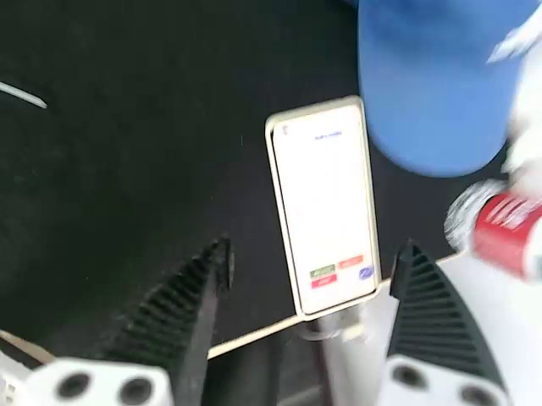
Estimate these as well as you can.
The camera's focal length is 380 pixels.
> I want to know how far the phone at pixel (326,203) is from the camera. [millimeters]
305 mm
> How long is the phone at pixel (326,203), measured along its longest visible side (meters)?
0.173 m
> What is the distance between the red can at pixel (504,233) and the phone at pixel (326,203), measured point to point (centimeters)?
13.4 cm
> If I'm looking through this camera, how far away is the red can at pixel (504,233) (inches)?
11.5 in
